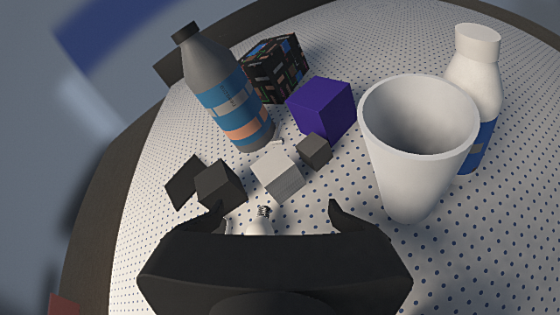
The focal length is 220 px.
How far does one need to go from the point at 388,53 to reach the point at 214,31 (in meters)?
0.643

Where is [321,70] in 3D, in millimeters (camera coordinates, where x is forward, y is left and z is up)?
(344, -71, 149)

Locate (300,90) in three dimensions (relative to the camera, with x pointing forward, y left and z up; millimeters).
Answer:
(230, -23, 74)

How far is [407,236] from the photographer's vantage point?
13.9 cm

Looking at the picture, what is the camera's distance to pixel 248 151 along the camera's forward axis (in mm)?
279

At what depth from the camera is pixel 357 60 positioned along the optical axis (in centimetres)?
32.2

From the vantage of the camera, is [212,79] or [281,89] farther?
[281,89]

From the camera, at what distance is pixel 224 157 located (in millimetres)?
297

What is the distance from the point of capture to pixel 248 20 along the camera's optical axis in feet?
2.249

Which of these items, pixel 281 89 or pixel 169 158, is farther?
pixel 169 158

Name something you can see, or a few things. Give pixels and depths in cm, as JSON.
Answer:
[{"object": "cube", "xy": [220, 186], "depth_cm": 20.3}, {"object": "bulb", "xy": [261, 223], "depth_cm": 17.8}, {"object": "hex key", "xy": [276, 135], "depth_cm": 27.1}, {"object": "bottle", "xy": [224, 90], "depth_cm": 21.3}, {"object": "block", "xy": [278, 175], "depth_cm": 18.8}, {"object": "cup", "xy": [419, 129], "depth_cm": 12.9}]

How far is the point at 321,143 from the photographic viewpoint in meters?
0.205

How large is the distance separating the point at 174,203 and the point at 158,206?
4.5 centimetres

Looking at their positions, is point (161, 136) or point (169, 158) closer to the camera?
point (169, 158)

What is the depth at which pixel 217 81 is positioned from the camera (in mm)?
204

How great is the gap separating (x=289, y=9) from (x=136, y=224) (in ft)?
2.716

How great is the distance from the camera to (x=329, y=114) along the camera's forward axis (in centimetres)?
20.3

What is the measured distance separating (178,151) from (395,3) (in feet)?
2.331
